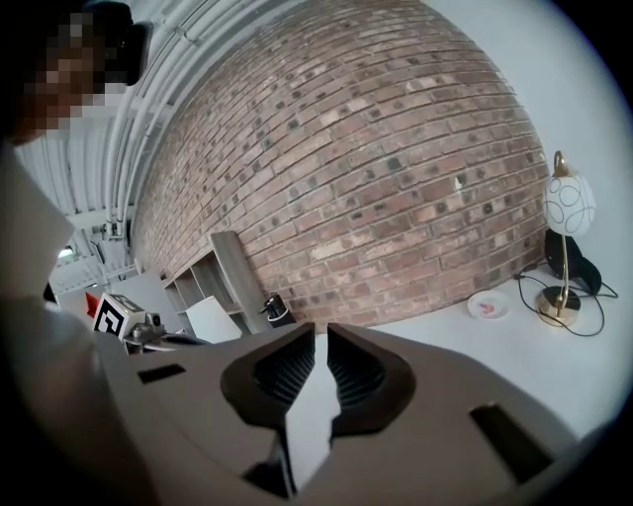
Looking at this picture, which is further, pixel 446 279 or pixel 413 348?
pixel 446 279

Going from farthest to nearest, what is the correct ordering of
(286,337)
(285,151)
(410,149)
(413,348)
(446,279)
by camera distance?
(285,151) → (446,279) → (410,149) → (286,337) → (413,348)

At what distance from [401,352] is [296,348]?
0.06m

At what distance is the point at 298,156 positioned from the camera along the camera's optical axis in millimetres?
470

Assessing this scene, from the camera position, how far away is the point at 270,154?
49.8cm

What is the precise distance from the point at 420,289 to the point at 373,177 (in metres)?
0.40

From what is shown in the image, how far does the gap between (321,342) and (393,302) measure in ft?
1.07

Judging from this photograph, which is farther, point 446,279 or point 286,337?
point 446,279

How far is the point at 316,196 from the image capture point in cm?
48.5

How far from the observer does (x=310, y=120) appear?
0.43 meters

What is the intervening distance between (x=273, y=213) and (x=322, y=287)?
0.34 m

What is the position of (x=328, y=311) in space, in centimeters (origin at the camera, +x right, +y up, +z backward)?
(3.8, -24.9, -57.9)

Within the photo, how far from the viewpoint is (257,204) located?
1.848 ft

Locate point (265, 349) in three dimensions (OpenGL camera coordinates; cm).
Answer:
(-2.8, -5.1, -6.6)

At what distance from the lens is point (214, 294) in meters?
0.67

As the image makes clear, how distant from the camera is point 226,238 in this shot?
58.0 cm

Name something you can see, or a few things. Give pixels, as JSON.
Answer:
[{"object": "pink-marked dish", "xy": [490, 304]}]

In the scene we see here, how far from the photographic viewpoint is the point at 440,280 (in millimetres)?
418
